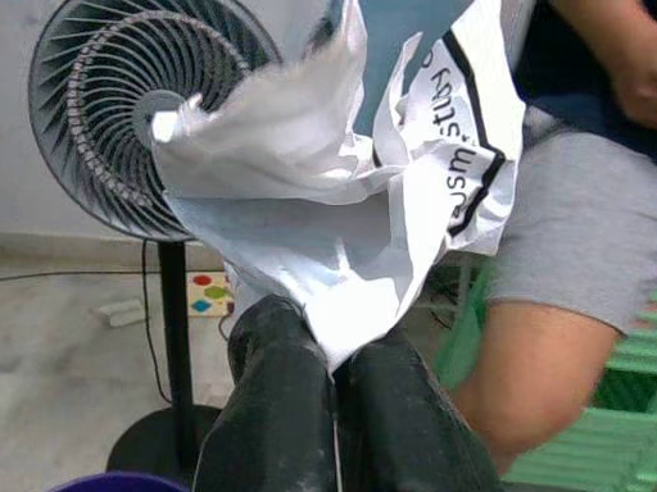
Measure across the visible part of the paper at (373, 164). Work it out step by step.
Physical size ≈ 6.9 cm
Edge pixels: (223, 256), (510, 82)
Size in pixels = √((510 − 223)² + (256 − 82)²) = 336 px
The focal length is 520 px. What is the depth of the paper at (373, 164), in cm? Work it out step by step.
Depth = focal length × physical size / size in pixels = 520 × 6.9 / 336 = 10.7 cm
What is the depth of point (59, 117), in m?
0.509
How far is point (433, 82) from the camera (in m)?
0.103
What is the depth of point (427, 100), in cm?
10.2
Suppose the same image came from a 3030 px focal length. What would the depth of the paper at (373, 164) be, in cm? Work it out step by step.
Depth = focal length × physical size / size in pixels = 3030 × 6.9 / 336 = 62.2 cm
